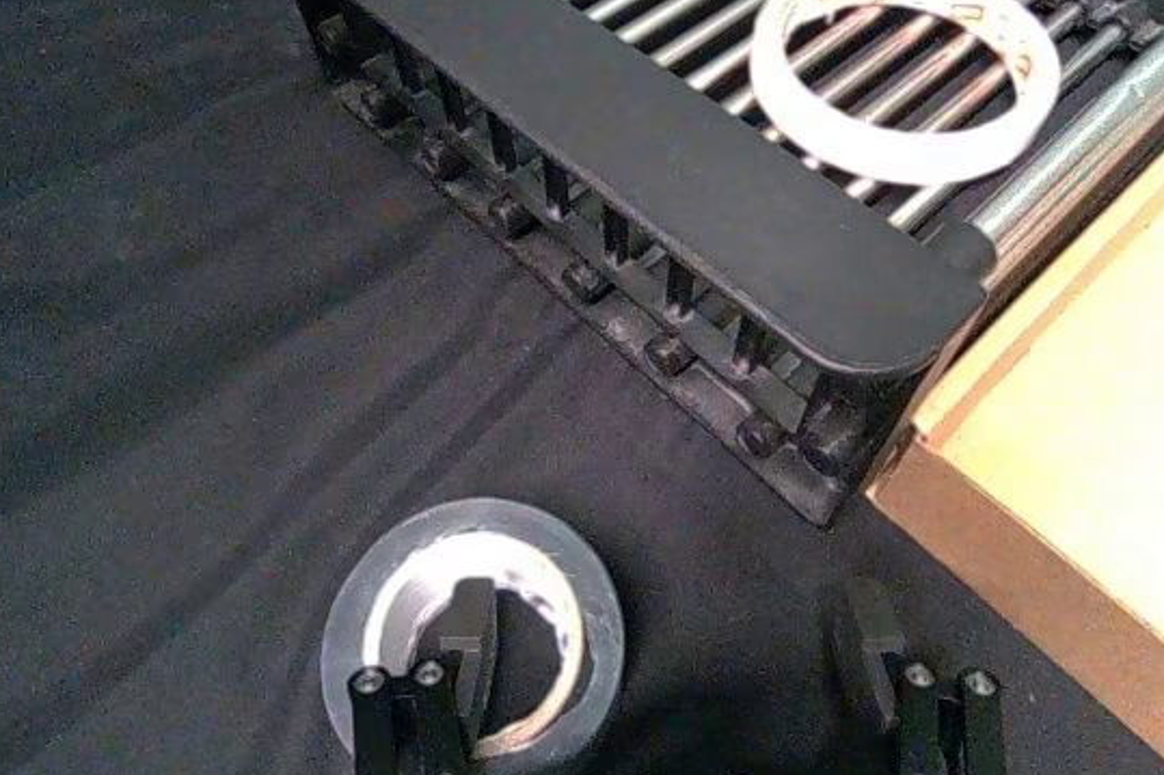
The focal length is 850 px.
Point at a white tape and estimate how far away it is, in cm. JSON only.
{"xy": [884, 154], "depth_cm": 24.3}
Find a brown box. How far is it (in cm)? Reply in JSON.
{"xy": [1111, 465], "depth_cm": 21.3}
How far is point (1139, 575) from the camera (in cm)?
19.8
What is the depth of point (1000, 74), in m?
0.273
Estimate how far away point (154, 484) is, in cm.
21.0
